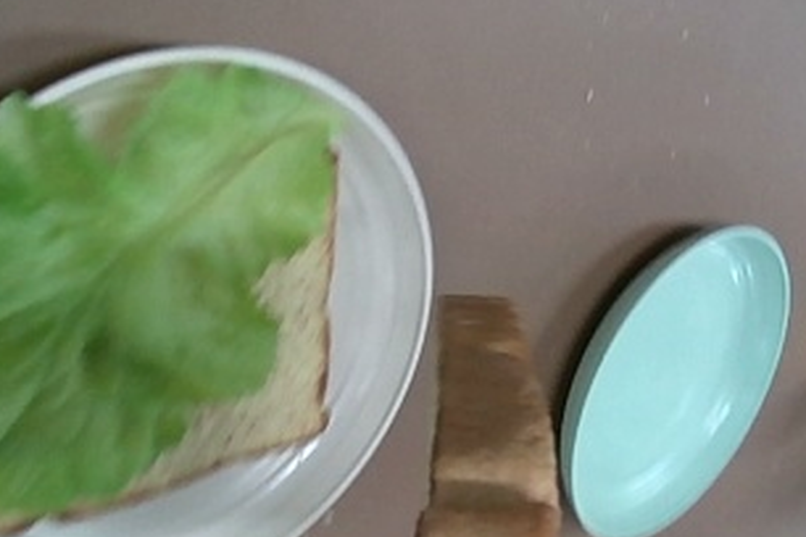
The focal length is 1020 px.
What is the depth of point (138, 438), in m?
0.330
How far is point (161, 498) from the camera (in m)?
0.375
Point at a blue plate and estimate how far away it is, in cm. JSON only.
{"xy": [683, 351], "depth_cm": 62.3}
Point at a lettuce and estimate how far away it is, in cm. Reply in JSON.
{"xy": [82, 309], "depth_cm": 29.5}
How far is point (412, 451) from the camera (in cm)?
48.4
